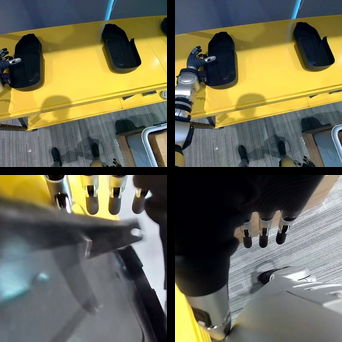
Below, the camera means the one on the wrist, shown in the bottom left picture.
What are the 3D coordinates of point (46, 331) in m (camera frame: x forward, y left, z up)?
(0.091, 0.019, -0.040)

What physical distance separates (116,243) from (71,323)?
0.192ft

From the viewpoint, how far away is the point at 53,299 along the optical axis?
0.331ft

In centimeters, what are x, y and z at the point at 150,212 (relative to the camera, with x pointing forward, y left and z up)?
(6.1, -2.9, 2.0)

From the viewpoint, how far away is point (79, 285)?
0.386 ft

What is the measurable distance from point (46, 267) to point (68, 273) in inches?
0.65

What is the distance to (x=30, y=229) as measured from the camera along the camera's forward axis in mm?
90

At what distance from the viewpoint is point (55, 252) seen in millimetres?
111

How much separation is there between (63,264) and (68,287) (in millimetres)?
17

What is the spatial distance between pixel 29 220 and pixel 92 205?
9.3 cm

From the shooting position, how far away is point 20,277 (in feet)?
0.30

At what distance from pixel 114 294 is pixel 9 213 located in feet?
0.34

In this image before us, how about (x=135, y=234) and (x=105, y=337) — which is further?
(x=105, y=337)

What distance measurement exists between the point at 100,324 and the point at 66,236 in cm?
7.2

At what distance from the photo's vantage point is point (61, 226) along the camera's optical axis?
9.2 centimetres

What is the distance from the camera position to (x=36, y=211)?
0.286 feet

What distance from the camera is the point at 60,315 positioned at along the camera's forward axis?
100 millimetres

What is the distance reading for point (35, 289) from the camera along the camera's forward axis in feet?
0.31

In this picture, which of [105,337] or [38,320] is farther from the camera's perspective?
[105,337]

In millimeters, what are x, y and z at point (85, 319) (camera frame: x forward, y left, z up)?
(113, -2, -43)
